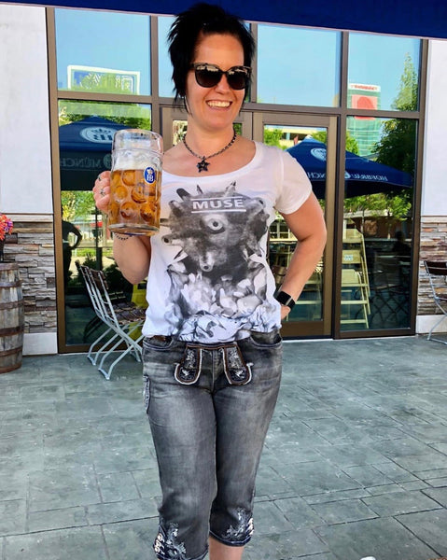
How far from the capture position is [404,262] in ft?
21.4

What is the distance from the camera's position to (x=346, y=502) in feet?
8.56

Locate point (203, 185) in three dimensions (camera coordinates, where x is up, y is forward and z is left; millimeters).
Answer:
(256, 1462, 53)

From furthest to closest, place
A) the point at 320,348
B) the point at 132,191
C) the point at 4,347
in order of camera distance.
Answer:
the point at 320,348 → the point at 4,347 → the point at 132,191

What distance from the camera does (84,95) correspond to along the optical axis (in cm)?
542

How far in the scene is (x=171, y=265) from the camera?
147 centimetres

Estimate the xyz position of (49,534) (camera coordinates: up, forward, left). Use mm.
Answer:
(-1094, 2326, 747)

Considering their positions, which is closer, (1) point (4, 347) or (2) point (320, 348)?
(1) point (4, 347)

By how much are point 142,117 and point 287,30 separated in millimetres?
1889

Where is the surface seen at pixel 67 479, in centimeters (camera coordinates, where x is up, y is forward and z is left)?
(-105, 284, 82)

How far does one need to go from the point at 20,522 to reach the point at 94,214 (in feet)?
12.2

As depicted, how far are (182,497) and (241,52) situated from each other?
123 cm

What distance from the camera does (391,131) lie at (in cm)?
633

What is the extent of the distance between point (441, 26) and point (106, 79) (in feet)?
12.9

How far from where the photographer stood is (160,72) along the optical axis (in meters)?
5.60

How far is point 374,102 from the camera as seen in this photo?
6215 millimetres

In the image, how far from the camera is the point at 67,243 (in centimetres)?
557

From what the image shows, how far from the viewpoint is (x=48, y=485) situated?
2.78 metres

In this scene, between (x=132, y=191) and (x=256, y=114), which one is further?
(x=256, y=114)

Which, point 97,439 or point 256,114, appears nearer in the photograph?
point 97,439

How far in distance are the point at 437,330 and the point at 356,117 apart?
278 centimetres

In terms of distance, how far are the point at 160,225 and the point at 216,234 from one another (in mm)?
154

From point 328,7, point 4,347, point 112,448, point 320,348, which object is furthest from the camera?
point 320,348
